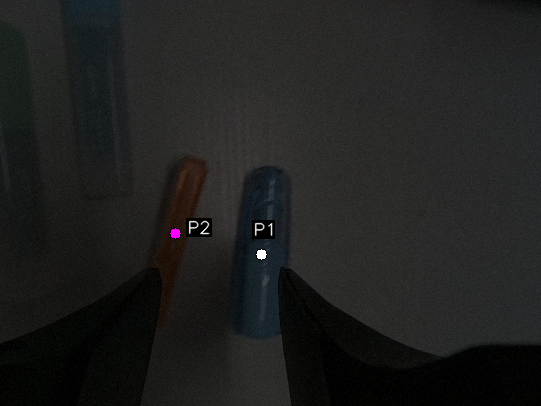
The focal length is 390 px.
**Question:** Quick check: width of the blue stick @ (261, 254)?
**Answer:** 2.7 centimeters

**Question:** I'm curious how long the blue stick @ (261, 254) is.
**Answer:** 8.4 centimeters

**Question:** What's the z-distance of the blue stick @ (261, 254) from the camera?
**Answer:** 18.8 centimeters

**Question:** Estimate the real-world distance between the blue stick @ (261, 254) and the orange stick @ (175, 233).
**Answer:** 4.3 centimeters

